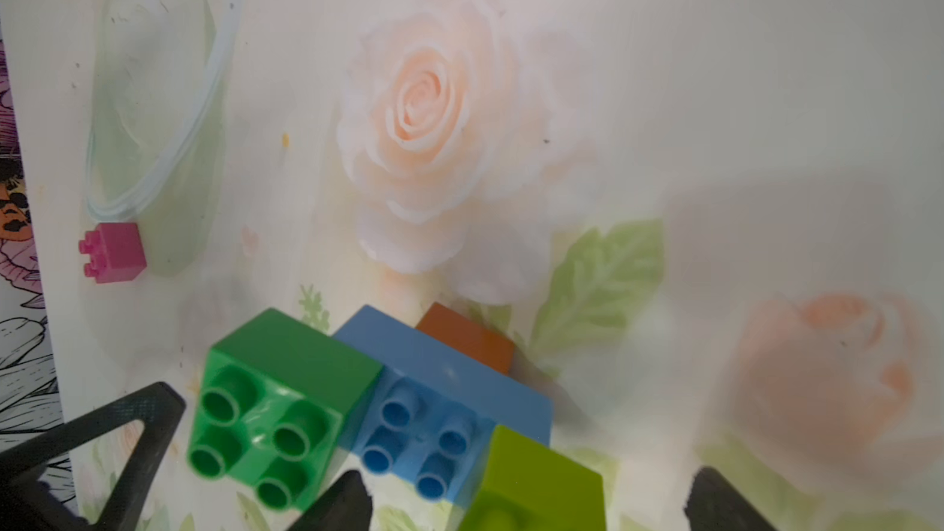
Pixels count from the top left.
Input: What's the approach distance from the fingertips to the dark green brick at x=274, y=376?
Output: 0.7 centimeters.
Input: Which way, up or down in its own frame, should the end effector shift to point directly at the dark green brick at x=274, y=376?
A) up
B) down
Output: A
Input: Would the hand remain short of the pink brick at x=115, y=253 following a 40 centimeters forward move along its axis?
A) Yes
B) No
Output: B
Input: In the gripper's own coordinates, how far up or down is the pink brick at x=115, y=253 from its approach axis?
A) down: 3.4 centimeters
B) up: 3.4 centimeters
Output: A
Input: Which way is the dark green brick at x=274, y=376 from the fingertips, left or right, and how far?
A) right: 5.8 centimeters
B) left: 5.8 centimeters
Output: B
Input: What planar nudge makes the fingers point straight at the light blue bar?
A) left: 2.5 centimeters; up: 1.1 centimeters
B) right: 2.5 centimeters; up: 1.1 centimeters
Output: A
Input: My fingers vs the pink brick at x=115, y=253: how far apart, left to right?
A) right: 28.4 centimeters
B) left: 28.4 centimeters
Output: B
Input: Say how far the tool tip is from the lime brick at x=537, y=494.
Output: 0.8 centimeters.
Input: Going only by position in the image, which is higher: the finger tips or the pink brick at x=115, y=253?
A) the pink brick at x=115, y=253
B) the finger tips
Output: A
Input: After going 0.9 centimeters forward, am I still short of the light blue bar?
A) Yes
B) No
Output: A
